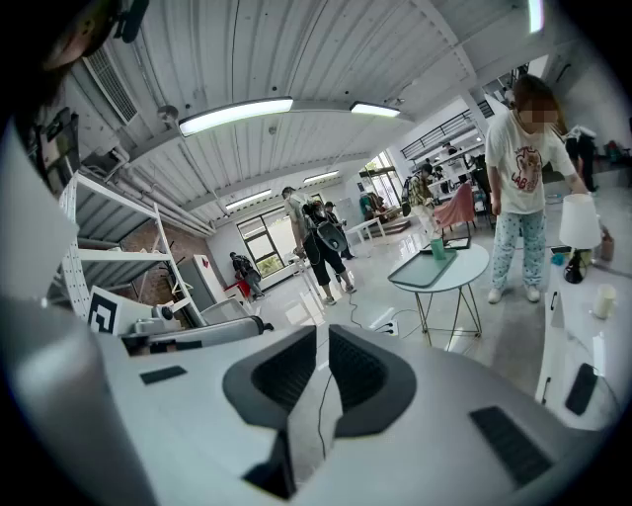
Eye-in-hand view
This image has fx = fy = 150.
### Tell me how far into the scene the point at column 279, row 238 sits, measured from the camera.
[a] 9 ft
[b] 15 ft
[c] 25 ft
b

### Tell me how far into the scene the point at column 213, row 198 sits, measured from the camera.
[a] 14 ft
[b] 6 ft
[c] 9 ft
c

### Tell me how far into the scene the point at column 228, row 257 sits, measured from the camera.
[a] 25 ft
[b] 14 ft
b

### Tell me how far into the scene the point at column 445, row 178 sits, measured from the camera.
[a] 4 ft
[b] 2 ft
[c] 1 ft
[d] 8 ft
d

